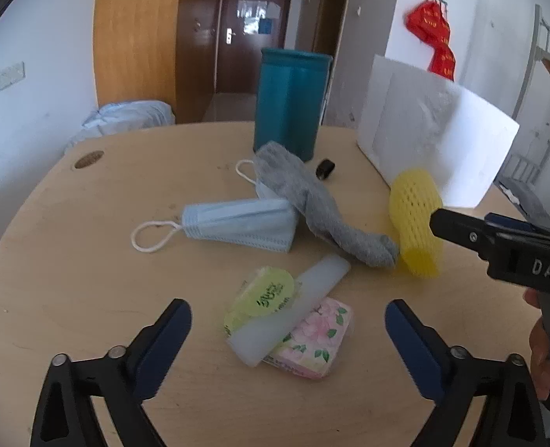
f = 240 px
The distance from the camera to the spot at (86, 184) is 24.3 cm.
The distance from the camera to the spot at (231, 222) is 16.8 cm.
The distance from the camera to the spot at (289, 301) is 13.8 cm.
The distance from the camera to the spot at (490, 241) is 7.9 cm.
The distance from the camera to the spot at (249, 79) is 328.6 cm.
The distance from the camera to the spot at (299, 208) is 16.1 cm.
